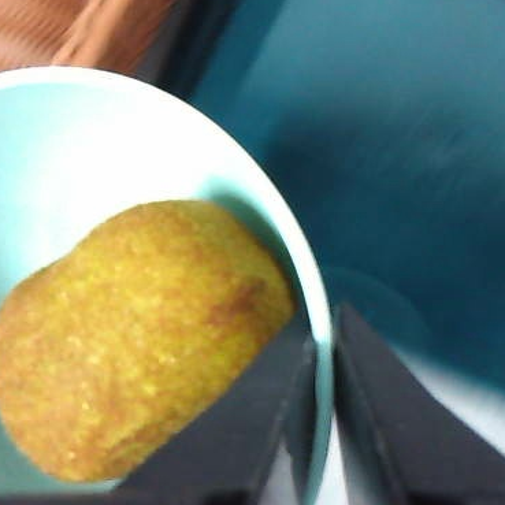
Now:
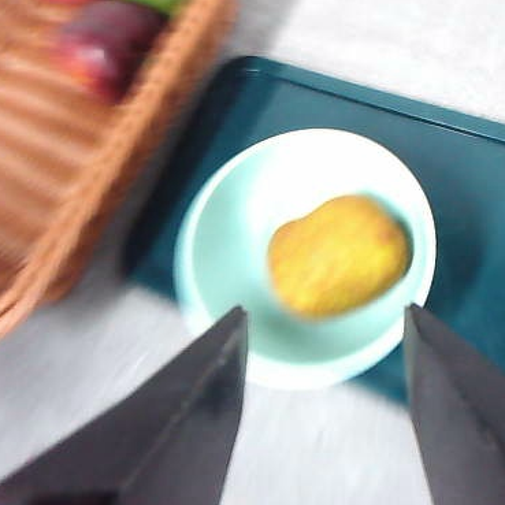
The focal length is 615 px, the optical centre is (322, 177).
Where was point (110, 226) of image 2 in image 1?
hidden
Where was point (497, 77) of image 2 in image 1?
out of view
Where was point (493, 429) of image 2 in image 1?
on the gripper
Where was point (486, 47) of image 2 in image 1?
out of view
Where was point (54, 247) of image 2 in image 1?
hidden
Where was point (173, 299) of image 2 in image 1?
hidden
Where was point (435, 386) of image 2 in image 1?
on the gripper
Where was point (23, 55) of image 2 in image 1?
out of view
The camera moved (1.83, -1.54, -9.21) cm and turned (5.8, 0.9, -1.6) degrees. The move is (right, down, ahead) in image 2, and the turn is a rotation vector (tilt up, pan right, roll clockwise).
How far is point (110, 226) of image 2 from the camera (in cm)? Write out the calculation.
In image 1: hidden, so can't triangulate
Estimated depth ≈ 37.9 cm
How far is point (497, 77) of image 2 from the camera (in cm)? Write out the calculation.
In image 1: out of view, so can't triangulate
Estimated depth ≈ 35.9 cm
